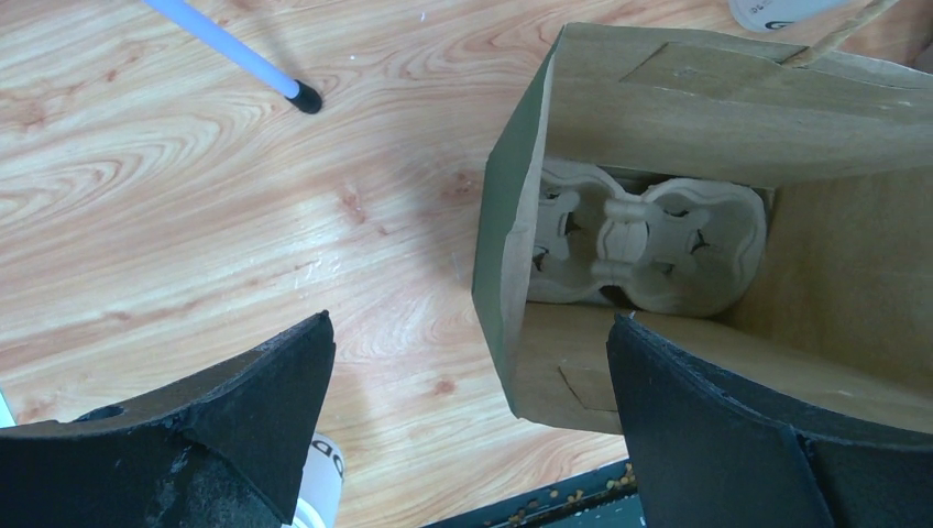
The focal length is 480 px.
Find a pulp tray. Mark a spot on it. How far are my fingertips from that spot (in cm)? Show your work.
Where the fingertips would meet: pixel (470, 324), depth ≈ 14.9 cm
Pulp tray: pixel (644, 248), depth ≈ 35.8 cm
Ahead = object depth − fingertip depth = 35.8 − 14.9 = 20.9 cm
Right of the fingertips ≈ 12.9 cm
Down from the fingertips ≈ -3.3 cm
Total distance = √(ahead² + right² + down²) = √(20.9² + 12.9² + (-3.3)²) = 24.8 cm
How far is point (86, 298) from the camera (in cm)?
38.4
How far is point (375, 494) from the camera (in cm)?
41.4
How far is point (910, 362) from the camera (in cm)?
22.5
